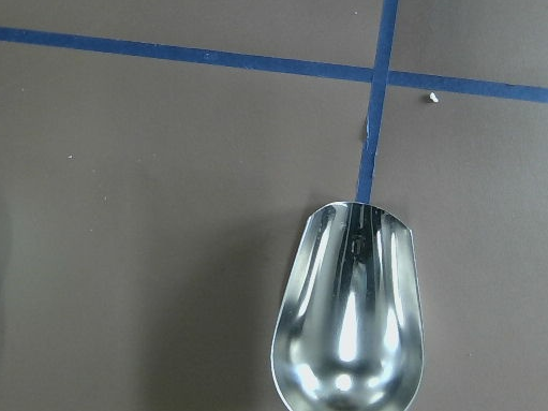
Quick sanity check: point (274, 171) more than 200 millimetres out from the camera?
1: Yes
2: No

1: Yes

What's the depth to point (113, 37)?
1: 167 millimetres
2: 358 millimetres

2: 358 millimetres

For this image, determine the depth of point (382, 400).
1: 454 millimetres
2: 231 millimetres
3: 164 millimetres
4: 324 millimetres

4: 324 millimetres

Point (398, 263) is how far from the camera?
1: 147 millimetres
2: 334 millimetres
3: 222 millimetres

2: 334 millimetres

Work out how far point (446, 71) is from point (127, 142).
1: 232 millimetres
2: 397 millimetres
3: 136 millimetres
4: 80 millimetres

1: 232 millimetres

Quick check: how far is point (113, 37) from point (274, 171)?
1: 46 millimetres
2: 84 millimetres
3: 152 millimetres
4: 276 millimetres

3: 152 millimetres

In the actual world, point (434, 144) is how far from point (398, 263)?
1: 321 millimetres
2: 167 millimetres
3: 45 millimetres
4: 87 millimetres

4: 87 millimetres

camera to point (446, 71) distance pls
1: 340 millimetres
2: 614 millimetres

1: 340 millimetres

